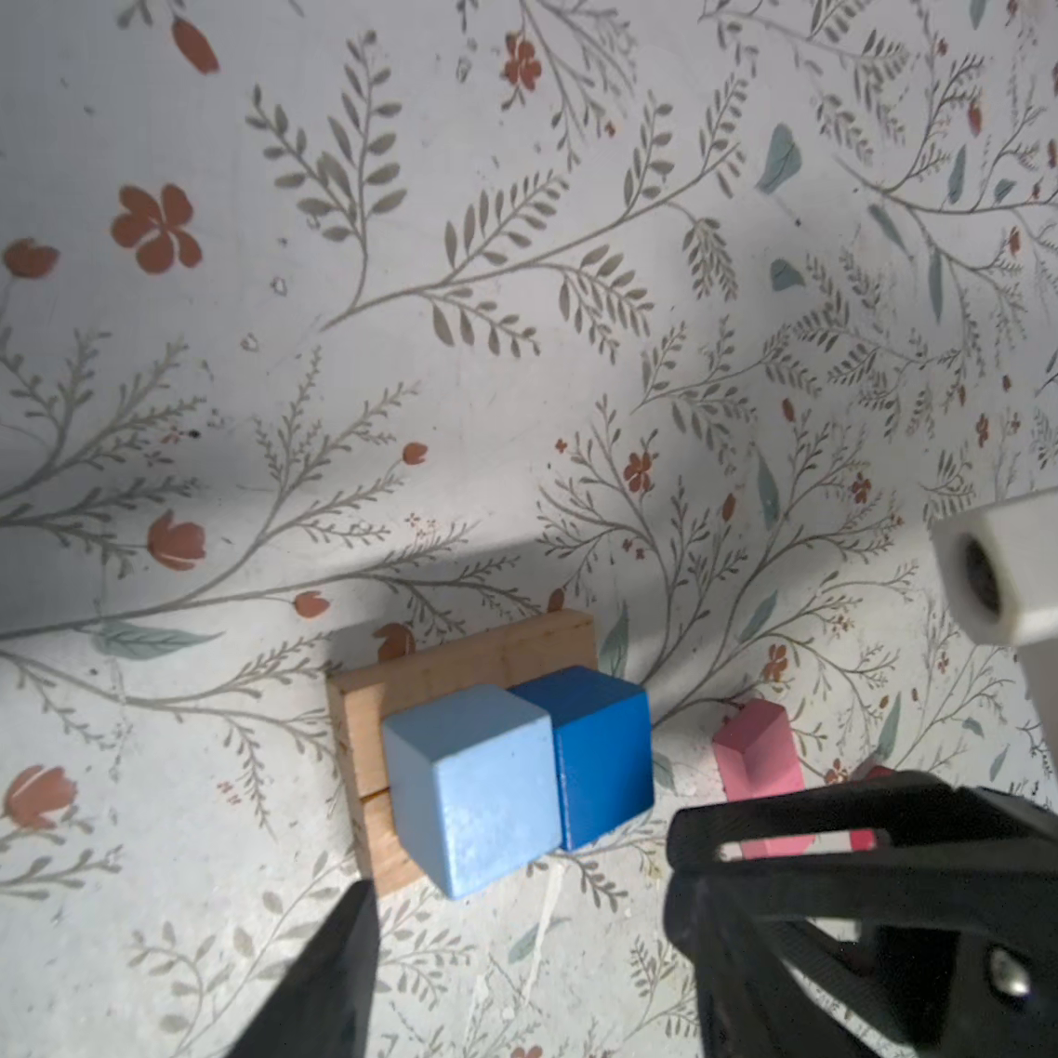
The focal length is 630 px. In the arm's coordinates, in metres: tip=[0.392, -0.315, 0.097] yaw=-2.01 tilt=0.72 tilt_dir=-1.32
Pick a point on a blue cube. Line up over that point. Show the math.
Blue cube: at (469, 749)
Where the gripper would land: (400, 805)
Gap right in the image ≈ 0.011 m
Gap up in the image ≈ 0.013 m
Image right, in the arm's axes = (cos(yaw), sin(yaw)) = (cos(-2.01), sin(-2.01)) = (-0.425, -0.905)
Image up, in the arm's axes = (-sin(yaw), cos(yaw)) = (0.905, -0.425)
Move = gap right × image right + gap up × image up = 0.011 × (-0.425, -0.905) + 0.013 × (0.905, -0.425) = (0.007, -0.015) m
Target = tip + move = (0.392, -0.315) + (0.007, -0.015) = (0.399, -0.330) m
Distance to move = √(0.007² + (-0.015)²) = 0.017 m
Lined up before moving (within 0.02 m)? 0.017 < 0.02, so yes
